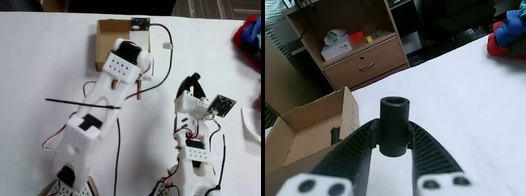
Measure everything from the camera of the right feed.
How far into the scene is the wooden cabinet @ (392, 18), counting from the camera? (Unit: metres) 1.071 metres
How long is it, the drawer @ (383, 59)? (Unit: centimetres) 50.3 centimetres
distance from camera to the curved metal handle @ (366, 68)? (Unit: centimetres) 118.5 centimetres
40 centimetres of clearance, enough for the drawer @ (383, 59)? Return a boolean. True
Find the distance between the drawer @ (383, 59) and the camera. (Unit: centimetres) 117.6 centimetres
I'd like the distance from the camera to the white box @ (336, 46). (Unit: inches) 45.8 inches
